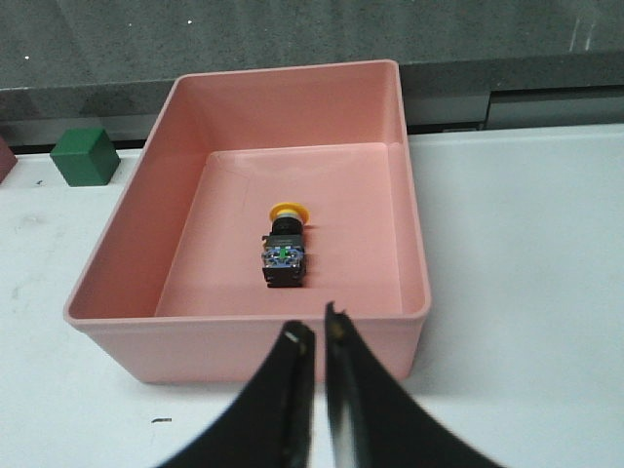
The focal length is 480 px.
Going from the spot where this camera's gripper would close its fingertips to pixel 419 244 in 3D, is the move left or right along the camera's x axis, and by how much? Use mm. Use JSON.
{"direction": "right", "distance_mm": 72}

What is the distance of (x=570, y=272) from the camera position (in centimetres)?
42.0

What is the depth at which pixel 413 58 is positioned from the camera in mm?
516

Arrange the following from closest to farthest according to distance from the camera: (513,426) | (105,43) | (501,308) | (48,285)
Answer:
(513,426) < (501,308) < (48,285) < (105,43)

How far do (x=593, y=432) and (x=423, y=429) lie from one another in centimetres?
33.5

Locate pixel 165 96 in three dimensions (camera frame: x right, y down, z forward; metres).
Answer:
(-0.165, -0.146, 0.556)

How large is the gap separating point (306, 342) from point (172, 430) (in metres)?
0.309

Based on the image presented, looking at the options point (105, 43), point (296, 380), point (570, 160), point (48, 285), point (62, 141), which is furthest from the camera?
point (105, 43)

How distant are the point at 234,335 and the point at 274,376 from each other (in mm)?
241

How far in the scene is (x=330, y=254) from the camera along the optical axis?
0.461m

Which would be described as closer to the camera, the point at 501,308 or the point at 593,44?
the point at 501,308

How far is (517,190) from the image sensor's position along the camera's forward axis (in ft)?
1.620

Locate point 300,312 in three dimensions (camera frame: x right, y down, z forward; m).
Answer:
(-0.007, 0.079, 0.421)

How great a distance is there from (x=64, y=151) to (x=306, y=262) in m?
0.310

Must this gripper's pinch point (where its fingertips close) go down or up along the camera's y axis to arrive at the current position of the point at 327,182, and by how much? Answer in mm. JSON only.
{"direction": "up", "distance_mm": 76}

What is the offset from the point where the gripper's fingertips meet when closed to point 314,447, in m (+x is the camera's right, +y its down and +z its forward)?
(0.001, 0.127, 0.227)

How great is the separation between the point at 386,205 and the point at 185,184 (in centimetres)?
21.5

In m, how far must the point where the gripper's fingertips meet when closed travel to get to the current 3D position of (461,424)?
0.274

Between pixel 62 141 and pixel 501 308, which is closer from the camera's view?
pixel 501 308

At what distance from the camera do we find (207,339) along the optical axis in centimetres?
32.4

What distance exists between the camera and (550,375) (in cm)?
36.0

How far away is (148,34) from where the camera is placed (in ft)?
2.043

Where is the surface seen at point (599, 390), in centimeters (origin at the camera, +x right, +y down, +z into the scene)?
(20.9, 12.1, 34.9)

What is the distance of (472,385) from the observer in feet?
1.185

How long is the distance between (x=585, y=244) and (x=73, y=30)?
0.668m

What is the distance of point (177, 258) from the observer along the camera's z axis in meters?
0.477

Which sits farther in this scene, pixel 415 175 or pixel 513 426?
pixel 415 175
